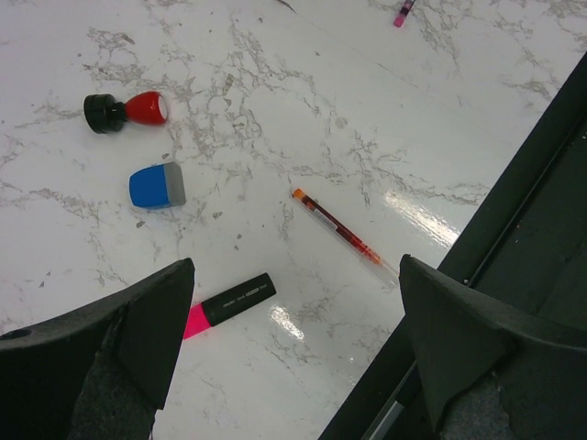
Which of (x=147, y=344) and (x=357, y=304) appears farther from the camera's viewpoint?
(x=357, y=304)

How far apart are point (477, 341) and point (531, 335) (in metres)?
0.01

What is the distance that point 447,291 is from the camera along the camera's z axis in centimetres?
10.3

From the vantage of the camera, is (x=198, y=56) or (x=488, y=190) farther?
(x=198, y=56)

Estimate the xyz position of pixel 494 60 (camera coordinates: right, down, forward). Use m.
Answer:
(0.213, -0.174, 0.386)

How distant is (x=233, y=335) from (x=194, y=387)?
6.4 cm

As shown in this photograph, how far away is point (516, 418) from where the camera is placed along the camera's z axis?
0.234ft

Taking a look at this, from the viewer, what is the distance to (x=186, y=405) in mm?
360

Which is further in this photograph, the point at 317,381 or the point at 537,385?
the point at 317,381

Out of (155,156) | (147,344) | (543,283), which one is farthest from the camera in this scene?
(155,156)

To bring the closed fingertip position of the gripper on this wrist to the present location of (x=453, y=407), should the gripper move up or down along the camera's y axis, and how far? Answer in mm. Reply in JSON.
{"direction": "down", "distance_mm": 32}

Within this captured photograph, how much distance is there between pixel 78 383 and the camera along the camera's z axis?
73mm

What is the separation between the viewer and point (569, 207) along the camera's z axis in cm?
35.7

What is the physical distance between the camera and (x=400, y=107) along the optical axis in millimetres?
386

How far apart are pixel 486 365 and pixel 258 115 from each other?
35.9cm

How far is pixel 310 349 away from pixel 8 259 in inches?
13.56

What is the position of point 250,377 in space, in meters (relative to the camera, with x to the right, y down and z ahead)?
(-0.048, 0.157, 0.360)

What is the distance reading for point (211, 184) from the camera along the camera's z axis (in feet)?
1.27

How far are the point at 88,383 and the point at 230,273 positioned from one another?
0.986 feet

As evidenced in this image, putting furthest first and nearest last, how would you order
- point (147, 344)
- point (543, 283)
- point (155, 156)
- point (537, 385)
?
point (155, 156) > point (543, 283) > point (147, 344) > point (537, 385)

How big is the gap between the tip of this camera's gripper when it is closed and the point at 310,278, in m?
0.22

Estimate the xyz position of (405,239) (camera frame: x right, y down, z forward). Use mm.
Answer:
(109, 19, 367)

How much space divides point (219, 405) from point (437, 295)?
0.32m

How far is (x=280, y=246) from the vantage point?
0.38 meters

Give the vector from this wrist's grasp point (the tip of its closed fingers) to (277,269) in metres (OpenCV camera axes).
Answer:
(-0.020, 0.031, 0.223)

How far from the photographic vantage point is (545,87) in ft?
1.24

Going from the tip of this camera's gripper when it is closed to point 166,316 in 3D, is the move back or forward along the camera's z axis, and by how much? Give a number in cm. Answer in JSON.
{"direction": "back", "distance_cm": 3.0}
